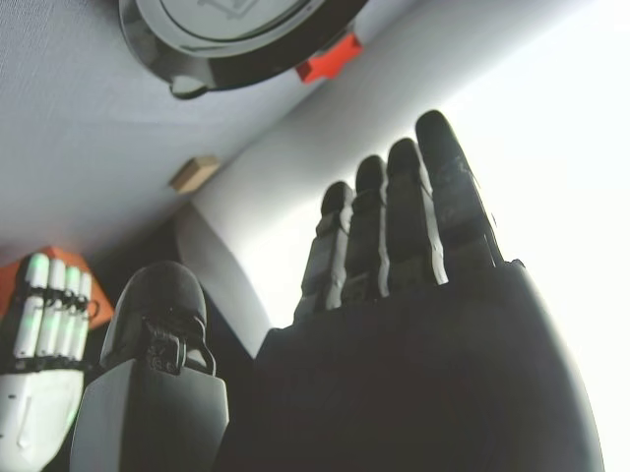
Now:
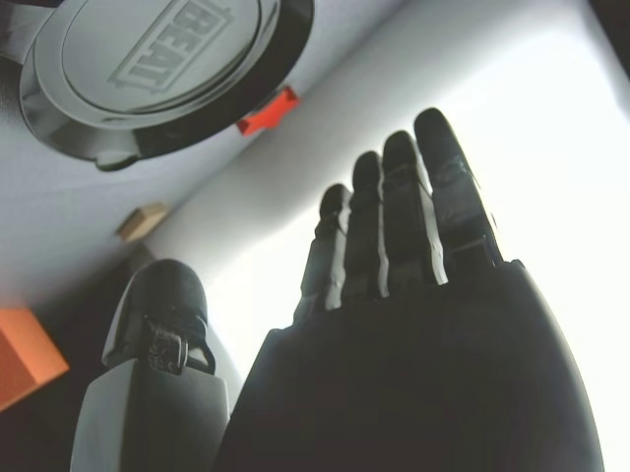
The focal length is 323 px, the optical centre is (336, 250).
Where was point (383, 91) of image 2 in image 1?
[450, 43]
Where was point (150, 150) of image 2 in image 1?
[221, 82]
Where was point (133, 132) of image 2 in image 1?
[208, 60]
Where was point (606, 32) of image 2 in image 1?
out of view
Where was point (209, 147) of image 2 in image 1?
[267, 96]
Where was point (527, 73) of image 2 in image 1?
[610, 25]
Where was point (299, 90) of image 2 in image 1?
[363, 37]
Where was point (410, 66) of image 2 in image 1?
[482, 15]
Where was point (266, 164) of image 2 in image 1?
[319, 120]
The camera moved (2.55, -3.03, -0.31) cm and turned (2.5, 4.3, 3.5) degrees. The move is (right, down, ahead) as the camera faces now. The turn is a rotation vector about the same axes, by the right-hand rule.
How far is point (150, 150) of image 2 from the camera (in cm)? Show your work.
Match in image 1: (221, 82)
Lens distortion: small
Without the rotation = (221, 82) rotated by (-2.5, -4.3, -3.5) degrees = (186, 103)
Shift in y = 103 − 150 = -47 px
Pixels from centre = 103 − 250 = -147 px
Depth = (focal length × move down − pixels from centre × move ahead) / shift = (323 × (-3.03) − (-147) × (-0.31)) / (-47) = (-978.69 − 45.57) / (-47) = -1024.26 / (-47) = 21.8 cm
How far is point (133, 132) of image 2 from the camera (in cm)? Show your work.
Match in image 1: (208, 60)
Lens distortion: small
Without the rotation = (208, 60) rotated by (-2.5, -4.3, -3.5) degrees = (171, 81)
Shift in y = 81 − 132 = -51 px
Pixels from centre = 81 − 250 = -169 px
Depth = (focal length × move down − pixels from centre × move ahead) / shift = (323 × (-3.03) − (-169) × (-0.31)) / (-51) = (-978.69 − 52.39) / (-51) = -1031.08 / (-51) = 20.2 cm
